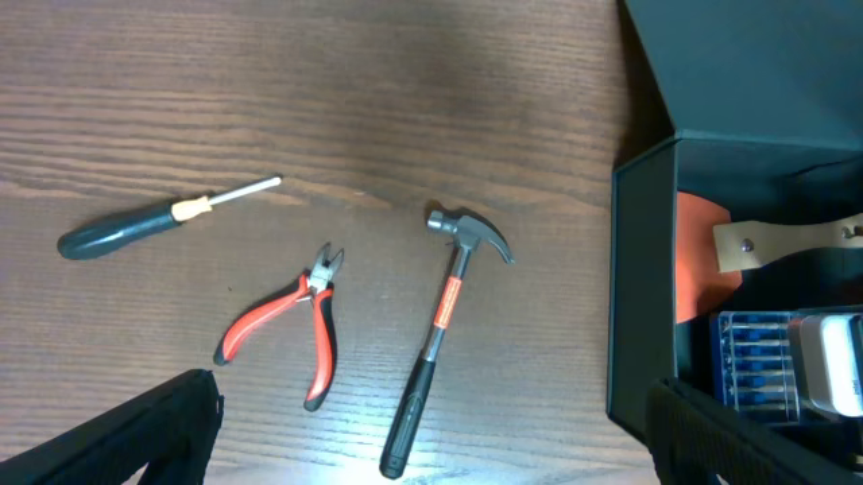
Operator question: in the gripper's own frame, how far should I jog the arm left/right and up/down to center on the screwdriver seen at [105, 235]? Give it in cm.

It's 21.9 centimeters to the left and 5.0 centimeters down.

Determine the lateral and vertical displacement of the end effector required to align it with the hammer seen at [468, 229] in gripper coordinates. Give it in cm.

To line the gripper up with the hammer seen at [468, 229] in its own frame, it should move 2.4 centimeters to the right and 5.5 centimeters down.

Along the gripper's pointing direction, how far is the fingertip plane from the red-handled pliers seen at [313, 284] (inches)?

7.3 inches forward.

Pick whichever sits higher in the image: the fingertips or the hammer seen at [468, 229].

In the image, the hammer seen at [468, 229] appears higher than the fingertips.

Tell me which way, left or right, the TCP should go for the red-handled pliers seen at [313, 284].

Left.

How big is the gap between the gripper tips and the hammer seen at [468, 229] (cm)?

About 21.9 centimeters from the hammer seen at [468, 229].

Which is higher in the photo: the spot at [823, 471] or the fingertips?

In the photo, the fingertips appear higher than the spot at [823, 471].

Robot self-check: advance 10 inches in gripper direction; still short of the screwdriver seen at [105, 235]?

No.

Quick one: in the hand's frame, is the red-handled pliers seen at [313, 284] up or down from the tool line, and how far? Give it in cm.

It's 8.6 centimeters down in the gripper's frame.

